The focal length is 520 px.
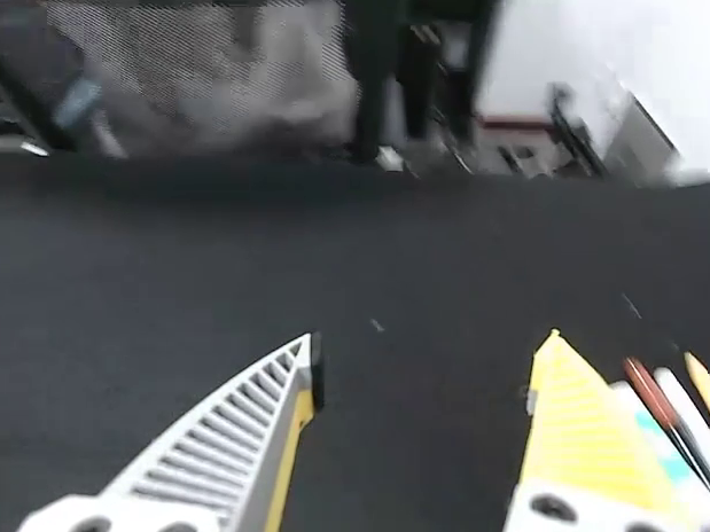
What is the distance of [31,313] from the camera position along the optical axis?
0.362 metres

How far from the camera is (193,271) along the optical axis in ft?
1.294

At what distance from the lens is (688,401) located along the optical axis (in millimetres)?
334

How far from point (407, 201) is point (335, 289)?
11.8 cm

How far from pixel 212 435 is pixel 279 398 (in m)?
0.016

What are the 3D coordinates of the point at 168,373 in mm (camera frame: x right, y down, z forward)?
(-120, 69, 334)

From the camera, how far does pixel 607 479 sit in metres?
0.088

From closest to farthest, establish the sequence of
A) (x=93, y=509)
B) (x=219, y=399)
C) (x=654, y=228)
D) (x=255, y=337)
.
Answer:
(x=93, y=509) → (x=219, y=399) → (x=255, y=337) → (x=654, y=228)

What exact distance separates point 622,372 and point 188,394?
0.922 feet

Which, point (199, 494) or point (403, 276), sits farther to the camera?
point (403, 276)

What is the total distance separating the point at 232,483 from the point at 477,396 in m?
0.273

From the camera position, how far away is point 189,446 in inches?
3.49

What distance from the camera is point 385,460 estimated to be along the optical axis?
30.4 centimetres

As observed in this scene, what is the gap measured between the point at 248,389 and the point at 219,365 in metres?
0.247

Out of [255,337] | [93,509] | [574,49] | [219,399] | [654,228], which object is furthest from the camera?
[574,49]

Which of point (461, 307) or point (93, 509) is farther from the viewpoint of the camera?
point (461, 307)

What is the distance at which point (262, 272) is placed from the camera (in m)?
0.396

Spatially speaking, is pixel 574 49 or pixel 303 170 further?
pixel 574 49

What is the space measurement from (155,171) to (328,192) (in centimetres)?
15.9

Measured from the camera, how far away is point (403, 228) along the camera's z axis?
1.423 feet

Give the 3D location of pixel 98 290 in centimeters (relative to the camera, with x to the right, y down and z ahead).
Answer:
(-18.6, 1.8, 37.8)

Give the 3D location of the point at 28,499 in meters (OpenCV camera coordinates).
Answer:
(-0.175, 0.125, 0.278)

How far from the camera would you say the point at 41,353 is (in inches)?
13.42
